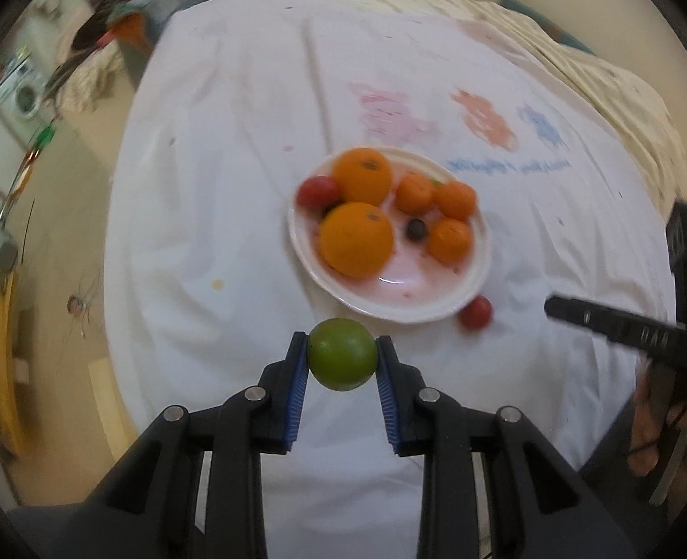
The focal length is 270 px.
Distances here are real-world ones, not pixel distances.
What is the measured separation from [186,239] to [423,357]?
22.7cm

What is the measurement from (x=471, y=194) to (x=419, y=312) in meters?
0.13

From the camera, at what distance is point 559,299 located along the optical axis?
5.96 inches

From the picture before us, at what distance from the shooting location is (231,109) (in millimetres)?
286

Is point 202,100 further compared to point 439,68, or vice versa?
point 439,68

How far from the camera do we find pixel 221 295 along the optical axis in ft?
0.66

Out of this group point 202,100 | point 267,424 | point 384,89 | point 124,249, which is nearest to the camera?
point 267,424

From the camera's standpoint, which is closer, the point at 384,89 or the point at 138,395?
the point at 138,395

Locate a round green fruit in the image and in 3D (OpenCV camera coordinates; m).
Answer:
(342,360), at (0.000, 0.032, 0.105)

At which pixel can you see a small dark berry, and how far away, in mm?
(416,228), 258 mm

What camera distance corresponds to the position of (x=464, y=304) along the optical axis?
21.9 cm

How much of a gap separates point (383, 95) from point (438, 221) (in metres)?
0.24

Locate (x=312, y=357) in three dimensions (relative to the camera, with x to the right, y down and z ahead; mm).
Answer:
(-13, 32, 109)

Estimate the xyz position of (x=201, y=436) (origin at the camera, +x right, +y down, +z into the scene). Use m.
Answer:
(-0.040, 0.045, 0.061)

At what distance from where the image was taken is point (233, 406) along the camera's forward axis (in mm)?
71

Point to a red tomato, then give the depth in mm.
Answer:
(316, 191), 231 mm

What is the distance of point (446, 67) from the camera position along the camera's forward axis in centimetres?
39.1

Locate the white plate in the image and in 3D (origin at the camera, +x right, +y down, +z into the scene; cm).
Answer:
(476,283), at (12.1, 0.5, 23.0)

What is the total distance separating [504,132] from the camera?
0.34 meters

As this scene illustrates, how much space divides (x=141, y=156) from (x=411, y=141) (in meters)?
0.34

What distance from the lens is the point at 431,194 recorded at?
0.844 ft
